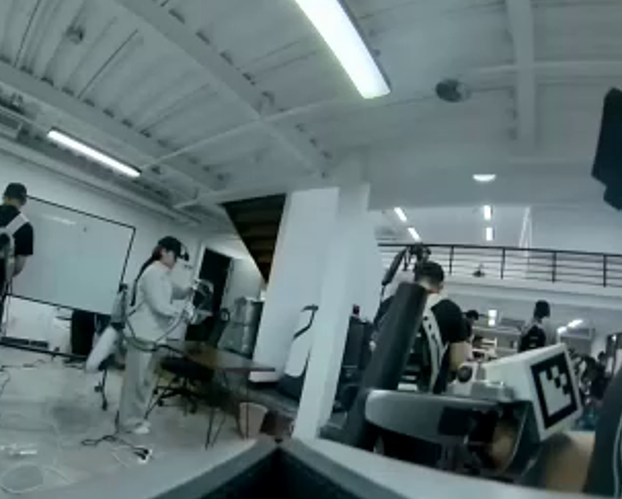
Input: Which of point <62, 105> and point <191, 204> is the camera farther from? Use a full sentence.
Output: From the camera's viewpoint, the farther of point <62, 105> and point <191, 204> is point <191, 204>.
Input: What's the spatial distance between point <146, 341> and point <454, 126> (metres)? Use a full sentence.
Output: The distance separating point <146, 341> and point <454, 126> is roughly 2.87 metres.
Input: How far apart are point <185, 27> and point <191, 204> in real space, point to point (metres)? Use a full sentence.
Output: Going straight from point <185, 27> to point <191, 204> covers 2.83 metres.
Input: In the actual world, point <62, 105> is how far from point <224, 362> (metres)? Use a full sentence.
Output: A string stretched from point <62, 105> to point <224, 362> would measure 2.91 metres.
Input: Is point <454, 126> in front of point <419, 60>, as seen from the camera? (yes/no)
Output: no
